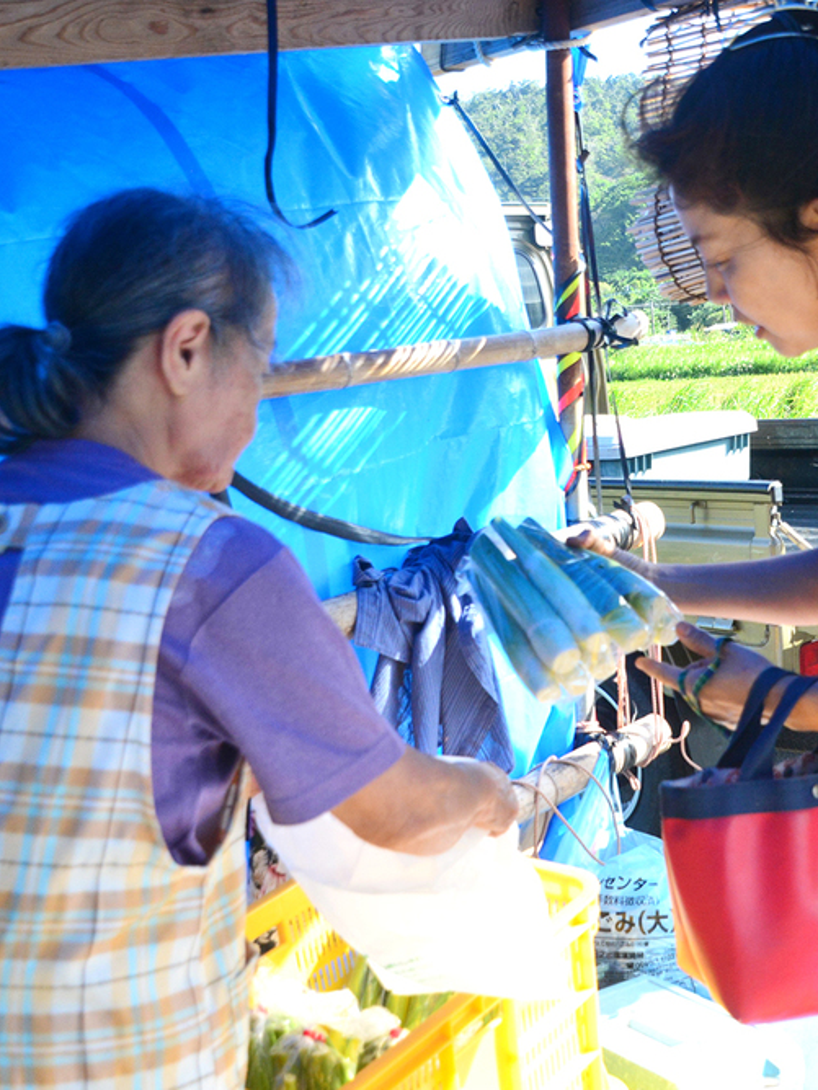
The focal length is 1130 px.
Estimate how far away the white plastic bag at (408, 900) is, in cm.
130.0
